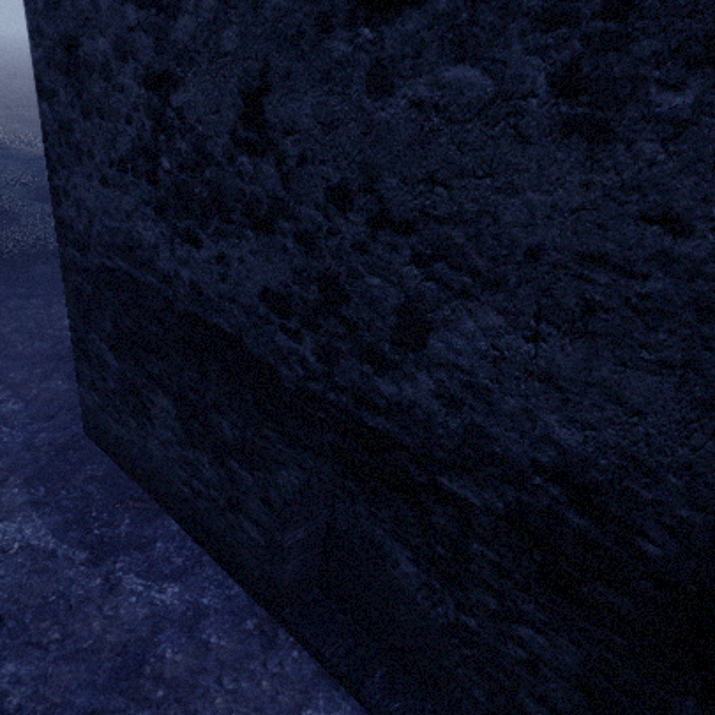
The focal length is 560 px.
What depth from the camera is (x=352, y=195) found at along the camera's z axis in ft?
8.88

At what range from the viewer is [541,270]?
217 cm

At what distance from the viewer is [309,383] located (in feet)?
11.0

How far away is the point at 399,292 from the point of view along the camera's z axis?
8.80ft

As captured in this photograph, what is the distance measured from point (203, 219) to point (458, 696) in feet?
10.8

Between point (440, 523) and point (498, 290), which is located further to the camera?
point (440, 523)

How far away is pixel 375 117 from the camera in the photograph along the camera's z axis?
2490 millimetres

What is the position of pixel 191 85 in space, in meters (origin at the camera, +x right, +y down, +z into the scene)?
(-0.97, -1.58, 3.33)

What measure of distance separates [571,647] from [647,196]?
6.60ft

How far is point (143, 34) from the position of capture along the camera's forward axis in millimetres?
3544

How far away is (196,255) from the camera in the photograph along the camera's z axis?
3787 mm

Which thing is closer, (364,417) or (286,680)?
(364,417)

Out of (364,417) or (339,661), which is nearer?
(364,417)

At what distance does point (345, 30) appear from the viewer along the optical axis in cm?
247

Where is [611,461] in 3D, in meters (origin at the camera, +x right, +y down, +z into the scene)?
(0.99, 0.41, 2.20)

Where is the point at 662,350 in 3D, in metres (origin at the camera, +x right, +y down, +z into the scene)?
(1.05, -0.02, 1.96)

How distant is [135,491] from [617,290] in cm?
522

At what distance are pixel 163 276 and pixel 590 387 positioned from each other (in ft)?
10.4

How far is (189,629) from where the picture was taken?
14.6 feet

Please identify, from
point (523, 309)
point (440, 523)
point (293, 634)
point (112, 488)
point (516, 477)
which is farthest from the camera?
point (112, 488)

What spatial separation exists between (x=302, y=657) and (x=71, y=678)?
5.49 ft

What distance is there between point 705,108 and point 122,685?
4.72 m

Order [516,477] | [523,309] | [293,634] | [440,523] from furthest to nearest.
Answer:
[293,634] → [440,523] → [516,477] → [523,309]
